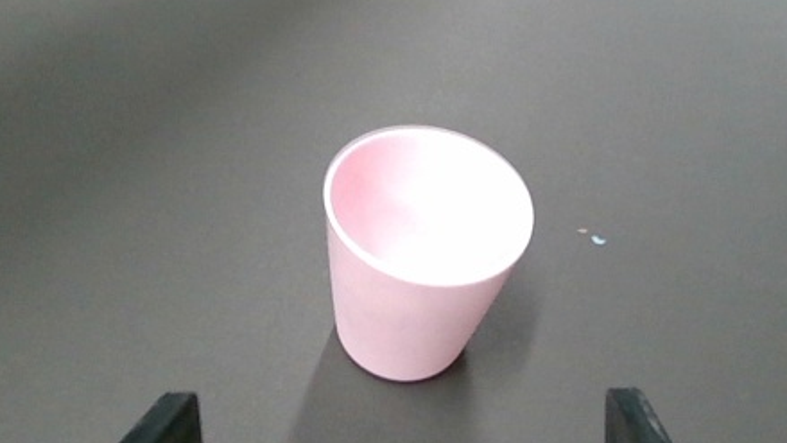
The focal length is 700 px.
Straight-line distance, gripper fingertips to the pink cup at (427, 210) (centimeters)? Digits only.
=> 13.5
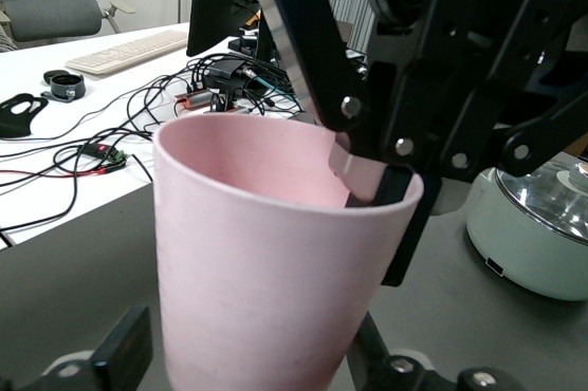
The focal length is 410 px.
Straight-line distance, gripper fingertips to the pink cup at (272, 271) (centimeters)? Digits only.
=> 8.2
